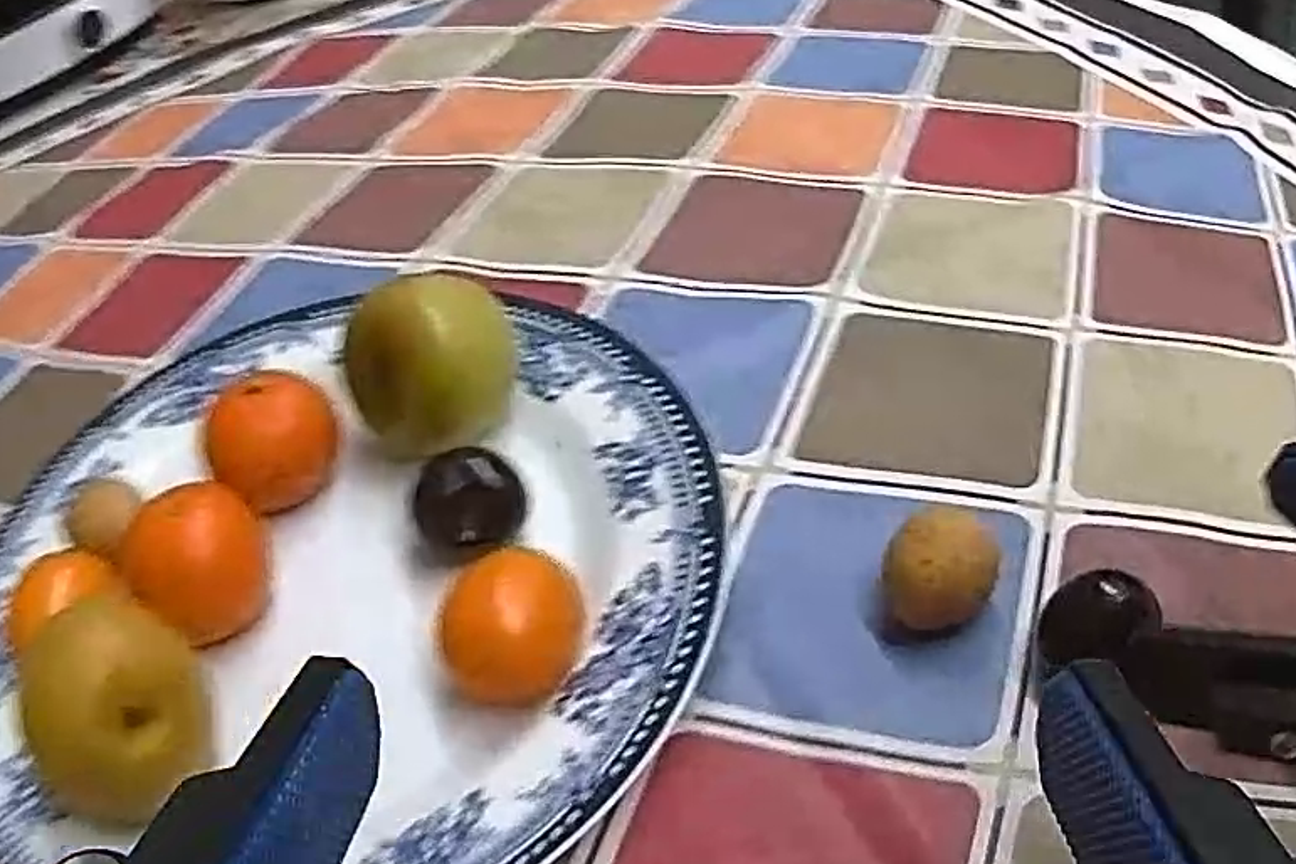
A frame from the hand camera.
How far into the scene is the dark fruit seen at [463, 500], counting from the camera? Roughly is fine. About 238 mm
How far into the scene is the plate seen at [481, 795], counting from the camera? Roughly is fine. About 192 mm
I'd like the distance from the camera to the small tan fruit seen at [938, 567]. Roughly is fine. About 213 mm
